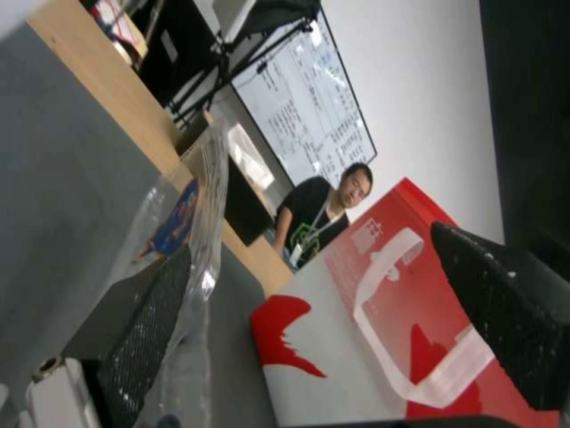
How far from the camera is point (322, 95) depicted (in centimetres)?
261.5

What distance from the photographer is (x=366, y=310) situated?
0.344 meters

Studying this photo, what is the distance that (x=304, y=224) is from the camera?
201.5cm

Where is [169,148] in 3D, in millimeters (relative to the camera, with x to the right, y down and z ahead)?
(-213, -95, 536)

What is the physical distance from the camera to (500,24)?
9.321ft

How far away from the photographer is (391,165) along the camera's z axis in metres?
3.124

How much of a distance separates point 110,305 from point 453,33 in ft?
11.434

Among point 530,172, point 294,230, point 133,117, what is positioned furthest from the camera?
point 530,172

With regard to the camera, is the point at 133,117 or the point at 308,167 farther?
the point at 308,167

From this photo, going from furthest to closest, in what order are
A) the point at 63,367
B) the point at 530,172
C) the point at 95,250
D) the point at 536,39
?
the point at 530,172
the point at 536,39
the point at 95,250
the point at 63,367

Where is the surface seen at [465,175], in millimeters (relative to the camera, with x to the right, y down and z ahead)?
(2171, -371, 3454)

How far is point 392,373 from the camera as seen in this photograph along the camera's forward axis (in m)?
0.275

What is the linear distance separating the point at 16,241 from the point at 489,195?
4.486m

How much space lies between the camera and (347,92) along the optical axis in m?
2.677

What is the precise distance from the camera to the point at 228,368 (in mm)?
340

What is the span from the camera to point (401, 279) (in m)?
0.334

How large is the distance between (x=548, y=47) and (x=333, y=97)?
6.840 feet

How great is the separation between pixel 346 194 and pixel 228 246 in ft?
5.069

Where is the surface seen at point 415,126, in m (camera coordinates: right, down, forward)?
(1.379, -0.710, 3.038)

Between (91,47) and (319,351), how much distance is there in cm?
49.1

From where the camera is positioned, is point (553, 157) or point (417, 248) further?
point (553, 157)

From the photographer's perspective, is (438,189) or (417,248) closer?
(417,248)

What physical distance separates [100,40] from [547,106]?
392.9 cm
